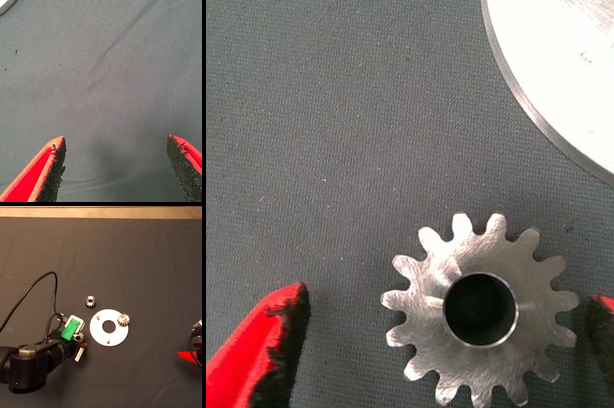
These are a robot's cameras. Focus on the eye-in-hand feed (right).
**Question:** Range to the disc at 597,80? I need it in inches.
**Answer:** 4.3 inches

**Question:** Range to pixel 501,51? I need it in inches.
**Answer:** 4.4 inches

**Question:** Range to pixel 271,339? I need it in inches.
**Answer:** 3.0 inches

**Question:** Range to pixel 356,50? I need it in inches.
**Answer:** 4.7 inches

**Question:** Range to pixel 388,207? I need it in inches.
**Answer:** 4.4 inches

**Question:** Range to pixel 395,55? I need it in inches.
**Answer:** 4.7 inches

**Question:** Depth reading at pixel 548,237? I need it in inches.
**Answer:** 4.4 inches

**Question:** Distance of pixel 579,16 from the lens? I need it in inches.
**Answer:** 4.4 inches

